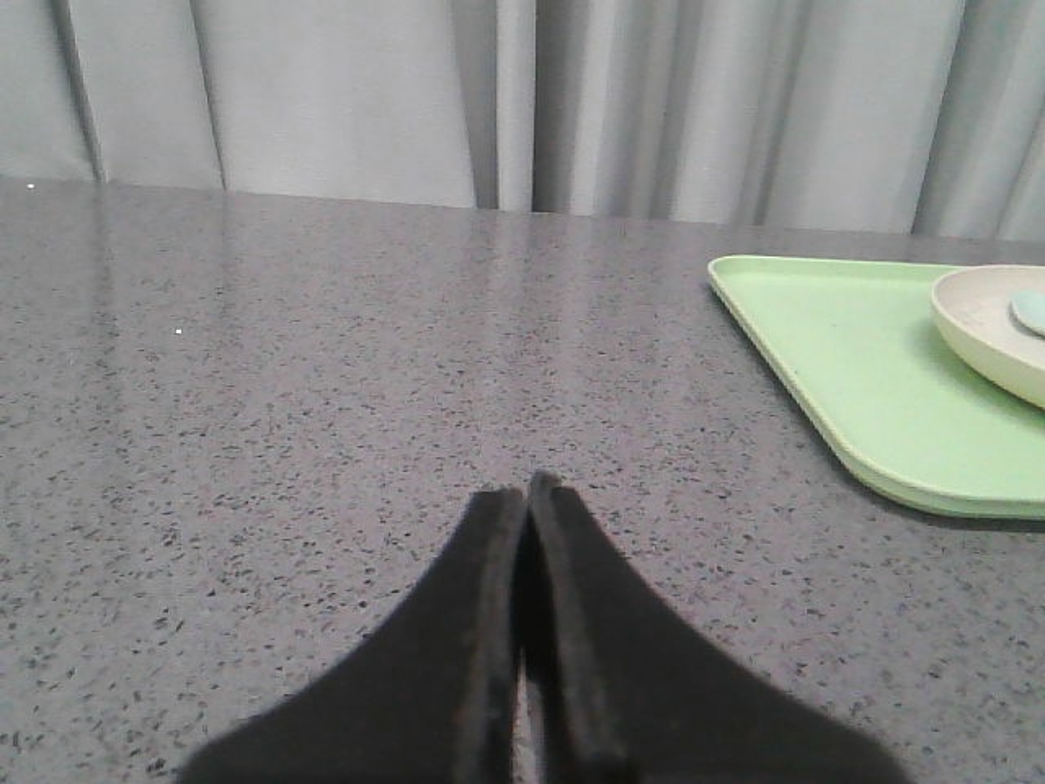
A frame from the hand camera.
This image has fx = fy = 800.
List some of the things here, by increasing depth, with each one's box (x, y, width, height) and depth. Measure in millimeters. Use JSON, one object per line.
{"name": "green tray", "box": [709, 256, 336, 263], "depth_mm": 411}
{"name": "white bowl", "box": [932, 265, 113, 143], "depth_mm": 443}

